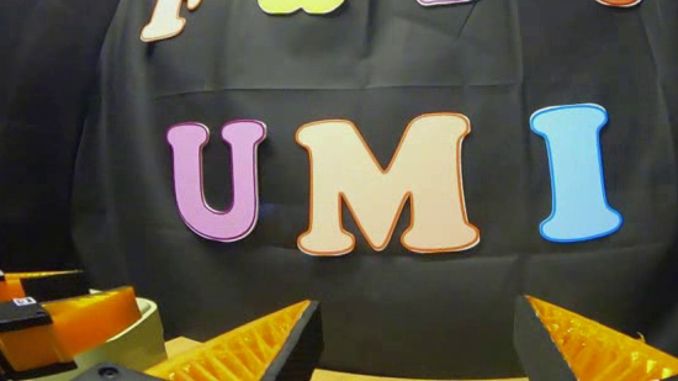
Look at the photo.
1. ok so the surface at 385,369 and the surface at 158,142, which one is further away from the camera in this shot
The surface at 158,142
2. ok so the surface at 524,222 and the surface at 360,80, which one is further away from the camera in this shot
The surface at 360,80
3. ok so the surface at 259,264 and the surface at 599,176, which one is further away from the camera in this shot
The surface at 259,264
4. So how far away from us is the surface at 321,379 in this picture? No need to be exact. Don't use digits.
Eighty-three centimetres
